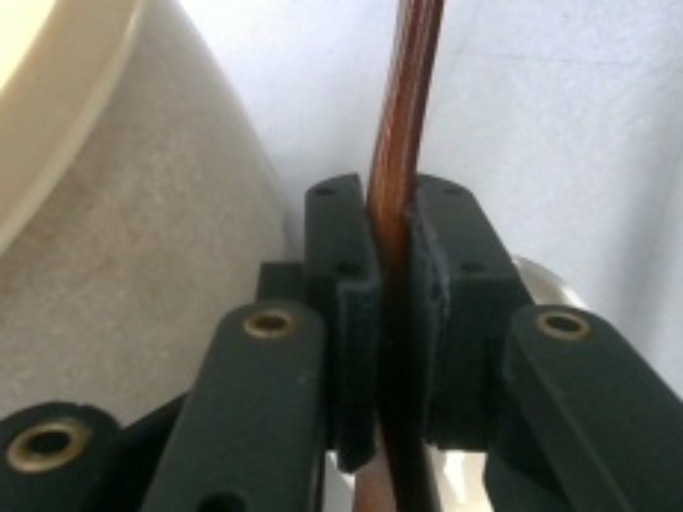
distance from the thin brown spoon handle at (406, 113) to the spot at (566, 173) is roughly six inches
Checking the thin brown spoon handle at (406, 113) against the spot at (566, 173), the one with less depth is the thin brown spoon handle at (406, 113).
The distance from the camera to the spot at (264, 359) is three inches.
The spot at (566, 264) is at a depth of eight inches.
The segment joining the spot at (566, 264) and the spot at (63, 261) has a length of six inches.
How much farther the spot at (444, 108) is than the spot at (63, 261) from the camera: five inches.
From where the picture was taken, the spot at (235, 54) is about thirteen inches away.
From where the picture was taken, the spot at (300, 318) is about three inches away.
